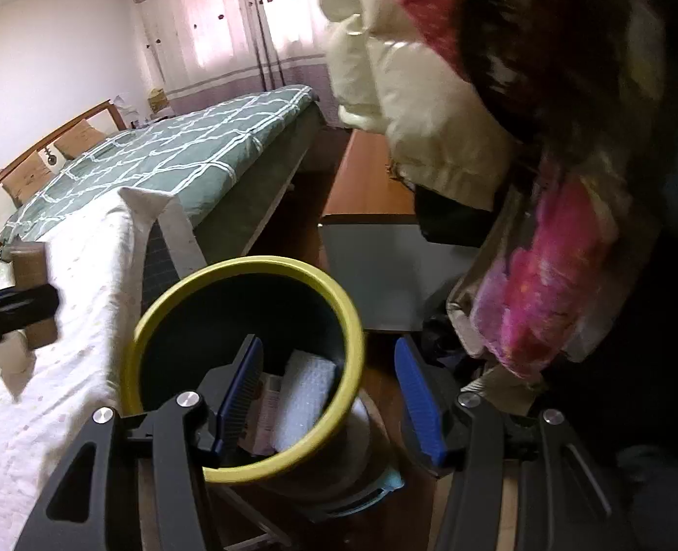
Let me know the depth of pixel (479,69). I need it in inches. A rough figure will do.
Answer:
4in
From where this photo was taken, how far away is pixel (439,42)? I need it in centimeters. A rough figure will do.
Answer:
11cm
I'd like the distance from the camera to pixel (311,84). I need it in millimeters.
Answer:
2363mm
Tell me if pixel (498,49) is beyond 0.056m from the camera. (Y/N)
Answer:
Y
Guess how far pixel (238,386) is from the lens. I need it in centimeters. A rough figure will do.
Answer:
9cm
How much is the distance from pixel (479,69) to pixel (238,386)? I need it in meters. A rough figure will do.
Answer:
0.17m
